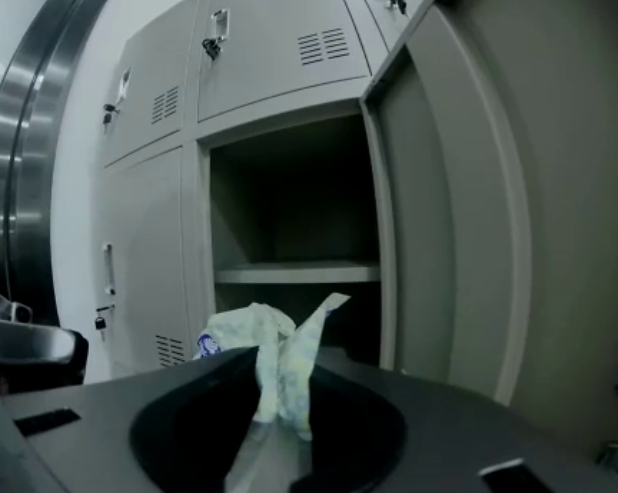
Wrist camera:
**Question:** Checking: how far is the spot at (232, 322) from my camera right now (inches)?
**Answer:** 5.3 in

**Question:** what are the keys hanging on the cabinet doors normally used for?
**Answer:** locking and unlocking the doors

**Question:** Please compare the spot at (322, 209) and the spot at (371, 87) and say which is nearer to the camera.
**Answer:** the spot at (371, 87)

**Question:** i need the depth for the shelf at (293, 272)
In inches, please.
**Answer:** 12.4 in

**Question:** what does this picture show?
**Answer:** A wrist-camera view of a gripper holding a pale, crumpled item in front of an open grey metal locker.

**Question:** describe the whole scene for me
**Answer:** A gripper is holding a crumpled, pale patterned piece of soft material in front of a bank of grey metal lockers. One locker door is open, showing a dark compartment with a shelf across it. The other lockers in view are closed, and some have keys hanging from their locks.

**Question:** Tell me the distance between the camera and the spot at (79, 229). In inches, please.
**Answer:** 13.3 in

